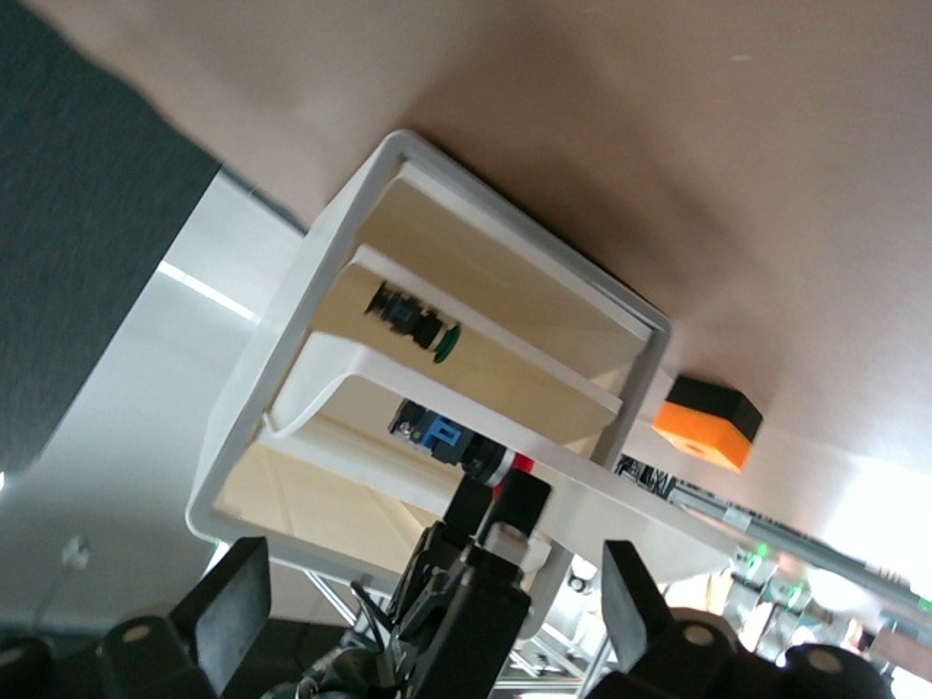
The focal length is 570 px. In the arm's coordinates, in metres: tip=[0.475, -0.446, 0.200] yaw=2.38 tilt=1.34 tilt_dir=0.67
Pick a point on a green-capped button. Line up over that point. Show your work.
Green-capped button: at (414, 322)
Where the gripper would land: (725, 22)
Error right in the picture ≈ -0.101 m
Error up in the picture ≈ -0.276 m
Picture right, in the arm's axes = (cos(yaw), sin(yaw)) = (cos(2.38), sin(2.38)) = (-0.724, 0.690)
Picture up, in the arm's axes = (-sin(yaw), cos(yaw)) = (-0.690, -0.724)
Move = error right × picture right + error up × picture up = -0.101 × (-0.724, 0.690) + (-0.276) × (-0.690, -0.724) = (0.264, 0.130) m
Target = tip + move = (0.475, -0.446) + (0.264, 0.130) = (0.739, -0.316) m
Length of the move = √(0.264² + 0.130²) = 0.294 m
Already lined up (within 0.02 m)? 0.294 ≥ 0.02, so no
